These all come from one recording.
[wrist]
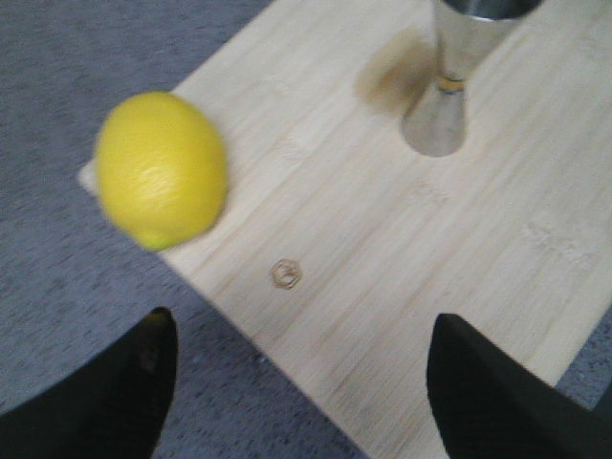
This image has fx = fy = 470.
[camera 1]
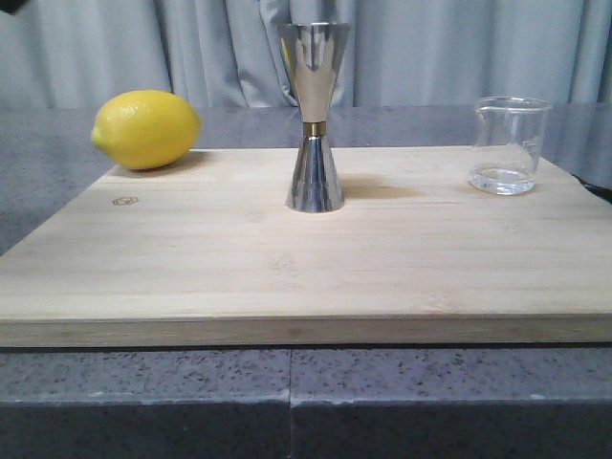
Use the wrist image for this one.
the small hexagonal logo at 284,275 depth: 0.26 m
